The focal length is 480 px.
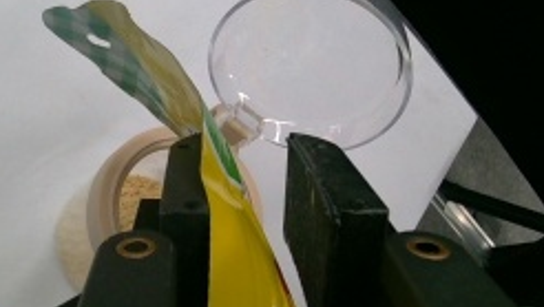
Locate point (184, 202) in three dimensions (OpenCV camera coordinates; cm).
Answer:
(-1.5, 0.8, 8.2)

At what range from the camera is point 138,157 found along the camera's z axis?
20.1 cm

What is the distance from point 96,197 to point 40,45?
14.5 centimetres

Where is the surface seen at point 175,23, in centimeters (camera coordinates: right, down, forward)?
(-7.0, -9.5, 34.5)

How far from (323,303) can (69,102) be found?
0.807 feet

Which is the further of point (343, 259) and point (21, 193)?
point (21, 193)

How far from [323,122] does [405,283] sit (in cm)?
14.4

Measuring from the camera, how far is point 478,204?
4.764ft

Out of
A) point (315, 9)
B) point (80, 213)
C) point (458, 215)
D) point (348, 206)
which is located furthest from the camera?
point (458, 215)

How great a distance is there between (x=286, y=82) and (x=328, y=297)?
136 mm

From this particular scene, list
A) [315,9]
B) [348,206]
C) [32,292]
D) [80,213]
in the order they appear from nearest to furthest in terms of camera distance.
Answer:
[348,206]
[315,9]
[32,292]
[80,213]

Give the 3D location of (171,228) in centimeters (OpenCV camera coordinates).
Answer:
(-1.7, 1.3, 7.9)

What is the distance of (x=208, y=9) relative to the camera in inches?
14.41

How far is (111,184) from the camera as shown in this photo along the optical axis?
0.191m

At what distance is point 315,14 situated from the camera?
0.590 feet

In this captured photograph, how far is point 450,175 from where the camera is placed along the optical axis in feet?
5.156

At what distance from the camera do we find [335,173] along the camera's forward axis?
3.66 inches

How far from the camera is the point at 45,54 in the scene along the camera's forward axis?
28.3 centimetres

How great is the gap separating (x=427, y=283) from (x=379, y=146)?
0.361 meters

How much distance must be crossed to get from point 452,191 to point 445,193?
20 mm

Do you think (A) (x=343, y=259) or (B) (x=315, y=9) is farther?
(B) (x=315, y=9)

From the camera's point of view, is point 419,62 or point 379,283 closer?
point 379,283

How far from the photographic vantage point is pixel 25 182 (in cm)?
25.5
